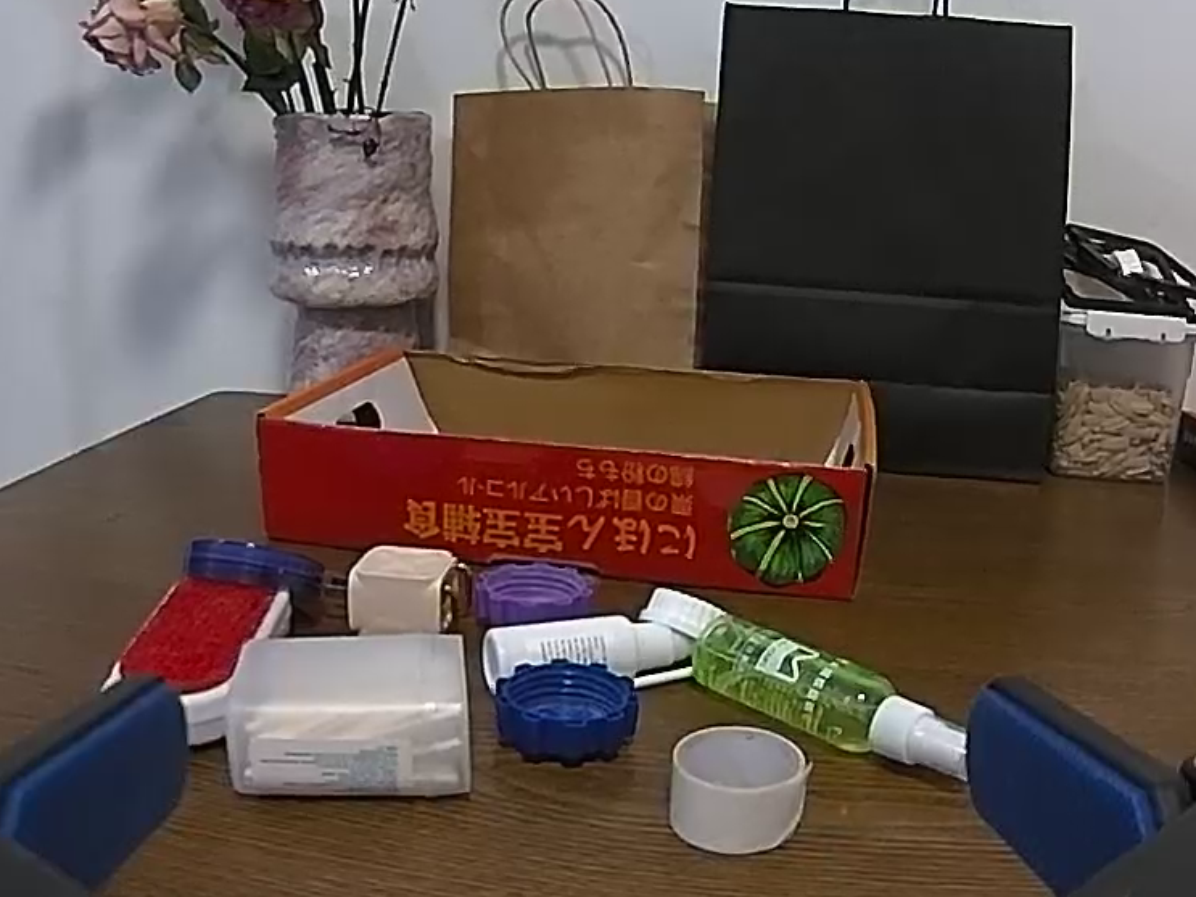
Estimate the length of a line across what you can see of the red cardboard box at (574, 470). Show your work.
Actual size: about 32.4 cm
Opposite edges: (258, 449), (868, 491)
Size in the image = sqrt((868 - 258)^2 + (491 - 449)^2) = 611 px
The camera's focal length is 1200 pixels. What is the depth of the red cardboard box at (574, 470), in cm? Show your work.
Depth = focal length * actual size / size in the image = 1200 * 32.4 / 611 = 63.6 cm
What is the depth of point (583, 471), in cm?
60.3
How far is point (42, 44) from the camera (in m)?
1.030
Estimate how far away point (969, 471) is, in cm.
82.7
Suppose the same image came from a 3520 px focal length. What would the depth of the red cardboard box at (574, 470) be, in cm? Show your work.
Depth = focal length * actual size / size in the image = 3520 * 32.4 / 611 = 186.7 cm
